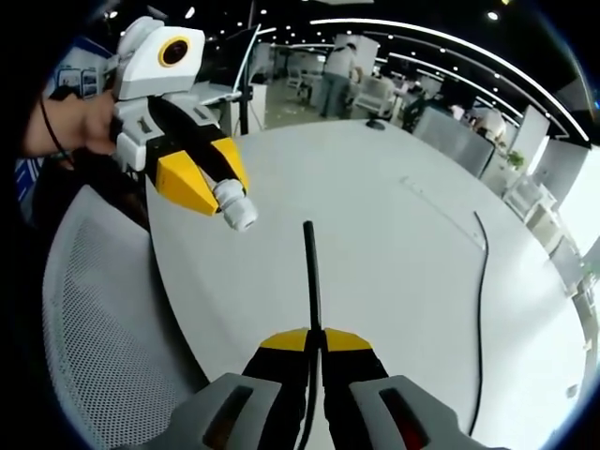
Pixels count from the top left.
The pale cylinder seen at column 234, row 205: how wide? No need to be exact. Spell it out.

Two centimetres.

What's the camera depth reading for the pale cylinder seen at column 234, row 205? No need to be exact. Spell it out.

Eleven centimetres.

